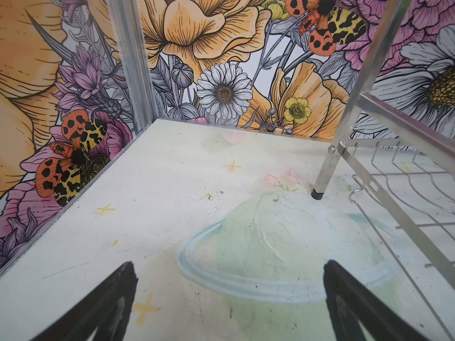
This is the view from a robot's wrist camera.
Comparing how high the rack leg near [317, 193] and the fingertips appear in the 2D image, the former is higher.
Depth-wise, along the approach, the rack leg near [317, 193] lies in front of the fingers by 7 in.
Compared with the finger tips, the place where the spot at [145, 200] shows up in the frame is higher.
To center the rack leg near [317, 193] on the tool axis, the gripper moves 5 in right and 3 in down.
